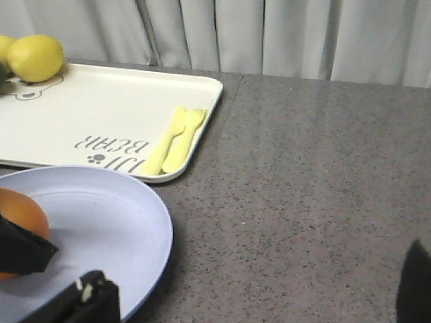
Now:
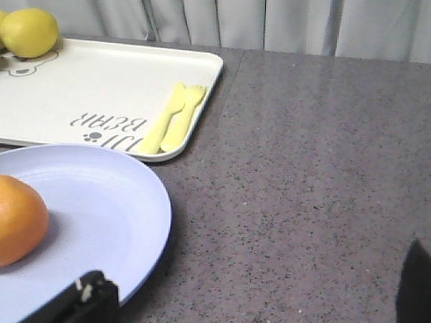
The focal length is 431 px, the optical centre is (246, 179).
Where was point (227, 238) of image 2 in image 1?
[226, 257]
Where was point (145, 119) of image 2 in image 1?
[147, 142]
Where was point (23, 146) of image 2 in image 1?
[29, 167]
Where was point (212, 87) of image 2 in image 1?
[212, 110]
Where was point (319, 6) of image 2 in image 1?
[314, 33]
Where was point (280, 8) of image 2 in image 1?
[277, 35]
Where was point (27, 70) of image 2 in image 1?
[33, 94]
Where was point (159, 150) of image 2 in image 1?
[160, 171]
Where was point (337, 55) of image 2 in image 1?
[332, 79]
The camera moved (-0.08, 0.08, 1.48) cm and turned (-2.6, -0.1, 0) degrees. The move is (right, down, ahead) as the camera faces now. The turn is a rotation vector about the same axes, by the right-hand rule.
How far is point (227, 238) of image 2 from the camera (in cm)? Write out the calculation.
Match in image 1: (226, 257)
Lens distortion: small
Without the rotation = (226, 257) rotated by (2.6, 0.1, 0) degrees = (227, 237)
Parallax in y = 237 − 238 = -1 px, too small to triangulate
Estimated depth ≈ 37.8 cm
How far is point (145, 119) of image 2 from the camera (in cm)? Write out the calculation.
Match in image 1: (147, 142)
Lens distortion: small
Without the rotation = (147, 142) rotated by (2.6, 0.1, 0) degrees = (147, 122)
Parallax in y = 122 − 119 = 3 px, too small to triangulate
Estimated depth ≈ 51.5 cm
